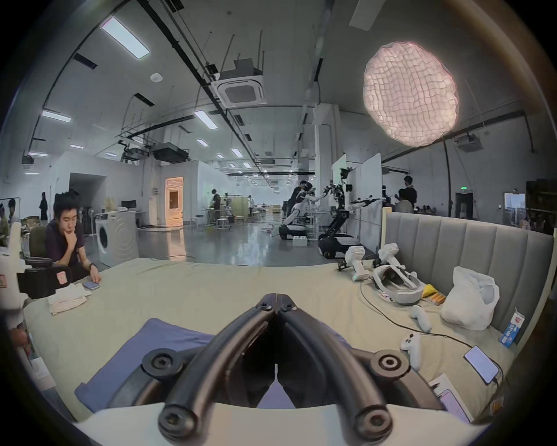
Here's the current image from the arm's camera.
1. I want to know how far the spot at pixel (336, 179) is from the camera. I need it in feet.
Around 14.0 feet
2. depth of the spot at pixel (380, 251)
I need it in feet.
Around 3.0 feet
3. At what distance from the camera does the spot at pixel (218, 201) appear? I need it in feet.
Around 21.5 feet
4. How far into the scene is the spot at pixel (278, 269), counting from the camera? I need it in feet.
Around 3.3 feet
5. I want to know how far the spot at pixel (269, 250) is from the camera. I need it in feet.
Around 10.8 feet
